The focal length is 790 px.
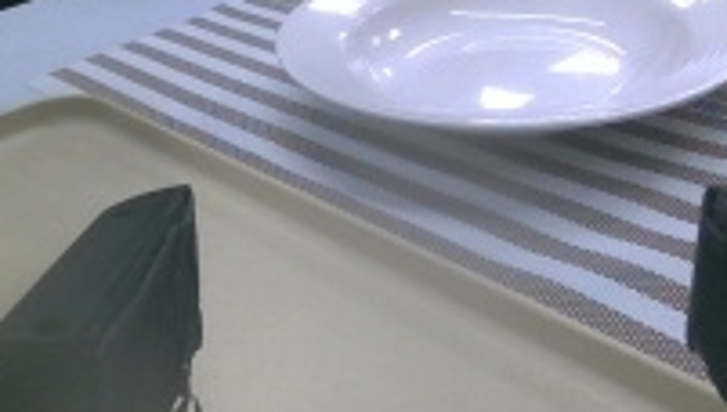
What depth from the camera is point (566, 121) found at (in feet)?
0.862

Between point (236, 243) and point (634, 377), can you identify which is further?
point (236, 243)

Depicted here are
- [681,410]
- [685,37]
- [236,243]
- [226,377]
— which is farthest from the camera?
[685,37]

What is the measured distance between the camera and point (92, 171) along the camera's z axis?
1.090 feet

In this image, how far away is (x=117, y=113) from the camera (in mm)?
357

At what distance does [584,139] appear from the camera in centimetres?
32.0

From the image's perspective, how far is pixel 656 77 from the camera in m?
0.317

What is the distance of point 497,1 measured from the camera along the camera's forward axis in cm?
41.6

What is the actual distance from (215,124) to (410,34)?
112mm

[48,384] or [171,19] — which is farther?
[171,19]

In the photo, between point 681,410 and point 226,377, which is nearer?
point 681,410

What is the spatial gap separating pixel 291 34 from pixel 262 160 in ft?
0.223

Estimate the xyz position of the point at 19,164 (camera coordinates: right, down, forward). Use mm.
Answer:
(-150, -18, 346)

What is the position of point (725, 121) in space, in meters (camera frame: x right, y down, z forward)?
(0.150, -0.035, 0.323)

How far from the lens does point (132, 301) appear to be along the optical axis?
7.3cm

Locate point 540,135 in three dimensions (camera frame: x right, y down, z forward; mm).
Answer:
(73, -29, 324)

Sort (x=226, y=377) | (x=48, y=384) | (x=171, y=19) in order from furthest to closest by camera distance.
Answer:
(x=171, y=19) → (x=226, y=377) → (x=48, y=384)

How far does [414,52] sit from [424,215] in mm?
133

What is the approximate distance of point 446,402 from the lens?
0.208 meters

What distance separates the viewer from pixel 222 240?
281 mm

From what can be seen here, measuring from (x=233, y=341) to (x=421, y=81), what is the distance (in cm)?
17.7

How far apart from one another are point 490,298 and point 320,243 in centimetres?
6.8

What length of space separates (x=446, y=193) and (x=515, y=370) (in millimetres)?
95
